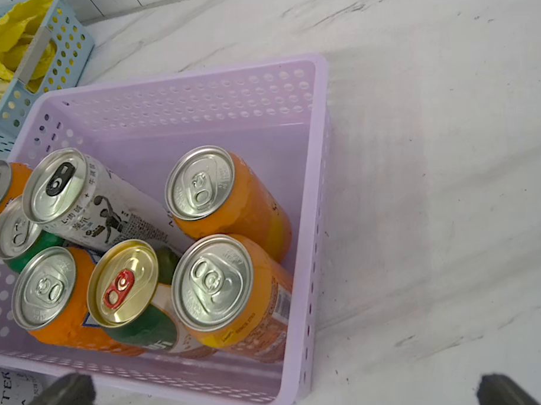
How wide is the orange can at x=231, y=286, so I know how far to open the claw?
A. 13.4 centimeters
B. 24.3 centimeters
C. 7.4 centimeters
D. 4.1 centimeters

C

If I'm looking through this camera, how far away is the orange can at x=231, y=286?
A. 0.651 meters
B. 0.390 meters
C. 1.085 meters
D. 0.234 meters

D

